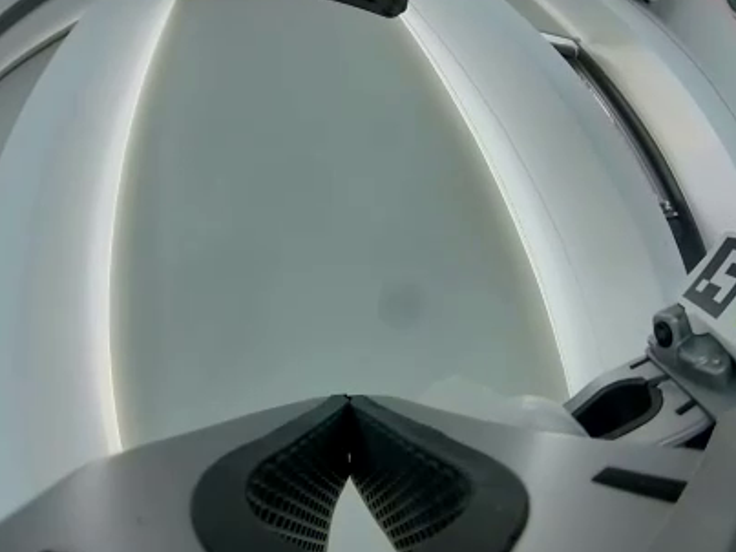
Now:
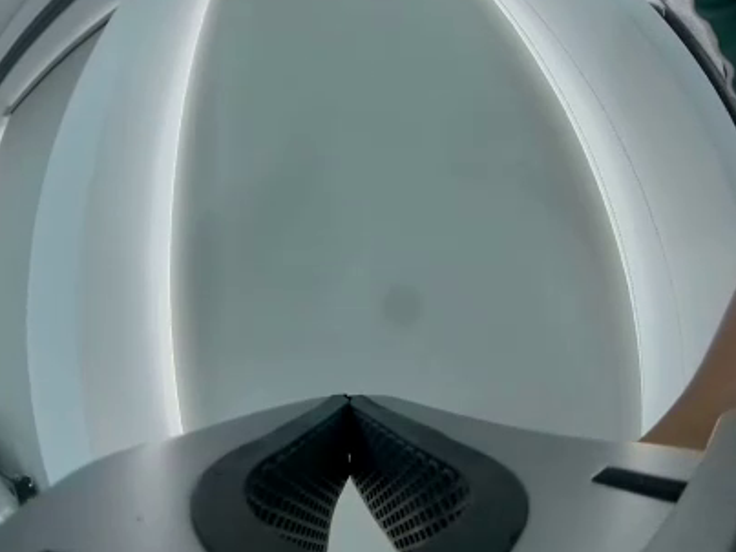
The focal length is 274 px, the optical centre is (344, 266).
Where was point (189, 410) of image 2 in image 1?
[126, 434]
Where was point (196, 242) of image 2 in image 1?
[136, 262]
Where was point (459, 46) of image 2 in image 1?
[388, 90]
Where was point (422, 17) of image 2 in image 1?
[358, 62]
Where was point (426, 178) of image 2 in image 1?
[354, 203]
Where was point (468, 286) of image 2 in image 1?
[394, 297]
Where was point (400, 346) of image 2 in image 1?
[335, 355]
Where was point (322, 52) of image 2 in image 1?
[266, 89]
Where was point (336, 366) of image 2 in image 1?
[275, 379]
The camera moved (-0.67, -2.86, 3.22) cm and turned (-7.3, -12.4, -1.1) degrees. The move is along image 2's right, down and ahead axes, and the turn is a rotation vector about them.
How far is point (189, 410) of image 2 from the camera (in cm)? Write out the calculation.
Match in image 1: (126, 434)
Lens distortion: too large to triangulate
Estimated depth ~ 39.8 cm
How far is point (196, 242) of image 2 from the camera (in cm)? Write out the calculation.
Match in image 1: (136, 262)
Lens distortion: too large to triangulate
Estimated depth ~ 44.5 cm
